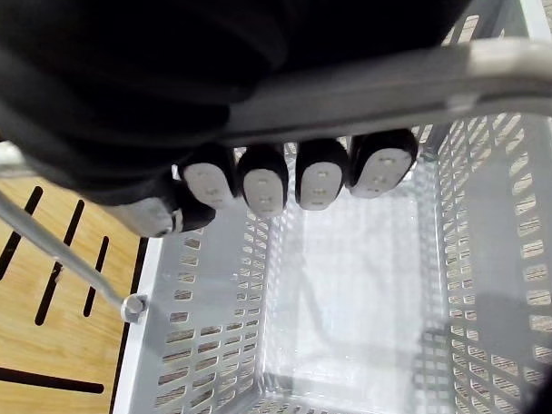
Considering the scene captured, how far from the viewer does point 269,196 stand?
88 millimetres

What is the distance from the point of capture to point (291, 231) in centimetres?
35.5

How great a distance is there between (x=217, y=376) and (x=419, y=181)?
31.0 cm

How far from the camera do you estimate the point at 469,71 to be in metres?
0.055

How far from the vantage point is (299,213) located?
0.358 metres

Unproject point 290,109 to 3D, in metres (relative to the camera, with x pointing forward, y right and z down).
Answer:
(0.063, 0.003, -0.022)

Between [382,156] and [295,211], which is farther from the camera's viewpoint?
[295,211]

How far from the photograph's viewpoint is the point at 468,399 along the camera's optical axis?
0.762 feet

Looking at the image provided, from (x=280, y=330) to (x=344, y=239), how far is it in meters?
0.136

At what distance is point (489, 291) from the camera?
0.672 feet

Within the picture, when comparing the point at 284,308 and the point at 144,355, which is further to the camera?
the point at 284,308

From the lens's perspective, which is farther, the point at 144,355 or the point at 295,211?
the point at 295,211

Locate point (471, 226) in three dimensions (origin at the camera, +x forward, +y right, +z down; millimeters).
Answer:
(241, 168, 17)

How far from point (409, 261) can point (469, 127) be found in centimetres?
14.7

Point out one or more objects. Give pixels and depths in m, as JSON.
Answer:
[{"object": "pale plastic basket", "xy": [191, 356], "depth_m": 0.220}]

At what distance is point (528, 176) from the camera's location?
0.161 metres

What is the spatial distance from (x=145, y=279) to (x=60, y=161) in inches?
5.98

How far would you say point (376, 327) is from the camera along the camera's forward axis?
0.303 m
